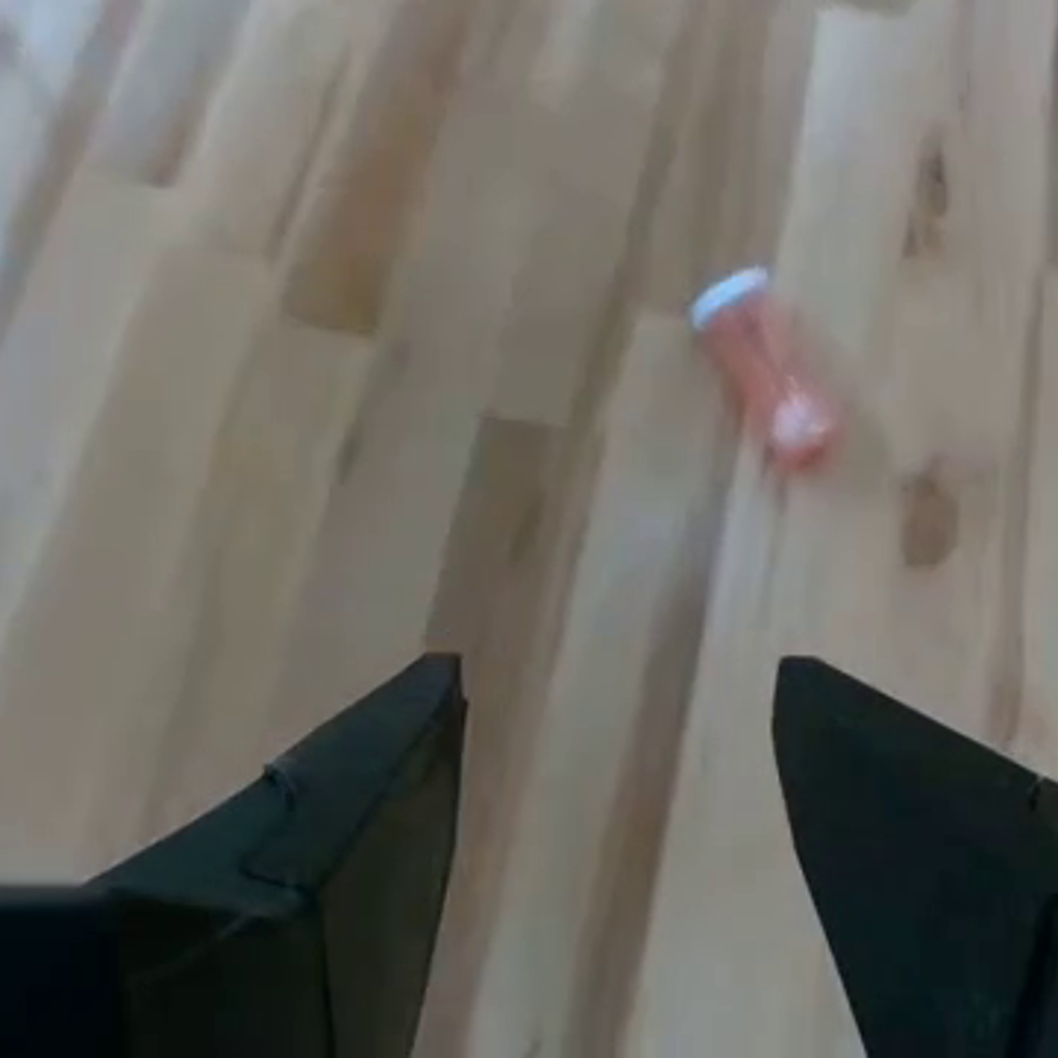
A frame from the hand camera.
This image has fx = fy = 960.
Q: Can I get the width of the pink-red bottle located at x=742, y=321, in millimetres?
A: 26 millimetres
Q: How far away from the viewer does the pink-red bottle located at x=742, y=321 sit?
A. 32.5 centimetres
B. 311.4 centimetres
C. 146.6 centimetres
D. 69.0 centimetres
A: A
